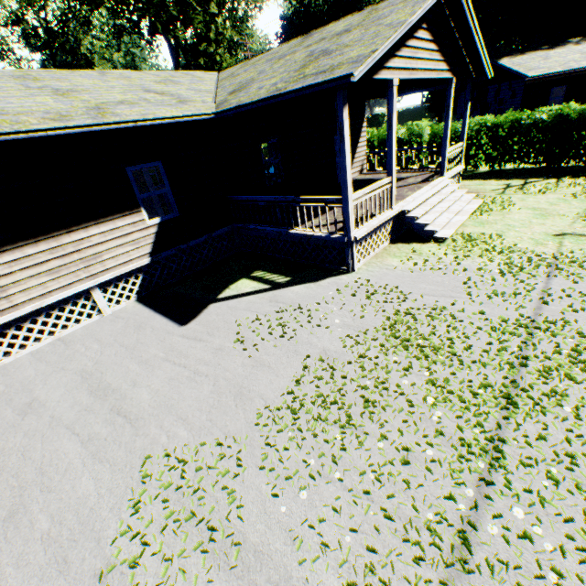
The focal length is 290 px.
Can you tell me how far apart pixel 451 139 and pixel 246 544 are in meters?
20.2

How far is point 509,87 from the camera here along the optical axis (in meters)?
23.4

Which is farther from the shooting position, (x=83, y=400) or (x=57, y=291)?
(x=57, y=291)

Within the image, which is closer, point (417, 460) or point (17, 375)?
point (417, 460)

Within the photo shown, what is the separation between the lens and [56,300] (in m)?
7.24

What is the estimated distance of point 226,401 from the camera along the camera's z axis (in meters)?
4.87

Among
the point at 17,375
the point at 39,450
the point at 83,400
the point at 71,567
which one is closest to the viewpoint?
the point at 71,567

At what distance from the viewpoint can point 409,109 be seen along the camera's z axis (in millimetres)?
77875

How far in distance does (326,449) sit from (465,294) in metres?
4.74

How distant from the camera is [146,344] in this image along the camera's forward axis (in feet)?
22.0

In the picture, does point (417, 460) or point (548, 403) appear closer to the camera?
point (417, 460)

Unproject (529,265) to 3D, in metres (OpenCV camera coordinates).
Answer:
(5.76, -0.66, 7.13)

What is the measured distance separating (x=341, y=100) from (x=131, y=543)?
8.06 meters

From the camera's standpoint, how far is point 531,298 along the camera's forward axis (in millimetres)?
6027

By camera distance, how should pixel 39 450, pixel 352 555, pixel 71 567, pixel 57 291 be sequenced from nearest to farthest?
pixel 352 555 < pixel 71 567 < pixel 39 450 < pixel 57 291

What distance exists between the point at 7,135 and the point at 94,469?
5912 mm

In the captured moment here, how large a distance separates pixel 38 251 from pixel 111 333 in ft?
8.17

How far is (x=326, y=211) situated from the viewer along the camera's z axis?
7.91 m

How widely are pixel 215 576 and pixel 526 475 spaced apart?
3.49m

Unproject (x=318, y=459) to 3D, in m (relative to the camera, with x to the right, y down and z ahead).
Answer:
(0.33, 2.15, 3.79)

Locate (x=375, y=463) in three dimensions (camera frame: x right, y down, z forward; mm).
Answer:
(1026, 2115, 3629)

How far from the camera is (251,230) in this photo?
10.1 meters

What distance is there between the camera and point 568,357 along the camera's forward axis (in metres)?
4.58
